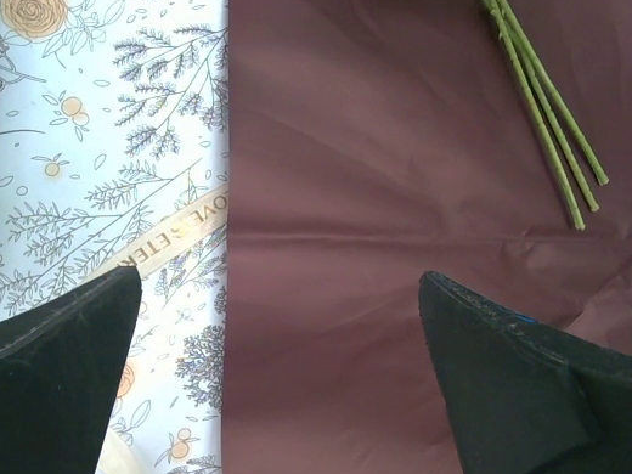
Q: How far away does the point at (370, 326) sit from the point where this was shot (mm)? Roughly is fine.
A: Roughly 350 millimetres.
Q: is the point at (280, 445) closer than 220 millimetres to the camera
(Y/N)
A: N.
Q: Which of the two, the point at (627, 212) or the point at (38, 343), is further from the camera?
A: The point at (627, 212) sits farther back.
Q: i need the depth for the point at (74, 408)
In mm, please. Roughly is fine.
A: 102 millimetres from the camera.
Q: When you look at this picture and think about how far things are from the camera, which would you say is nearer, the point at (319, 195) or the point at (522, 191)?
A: The point at (319, 195), by the look of it.
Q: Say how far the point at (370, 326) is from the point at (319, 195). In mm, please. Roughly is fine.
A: I'd say 102 millimetres.
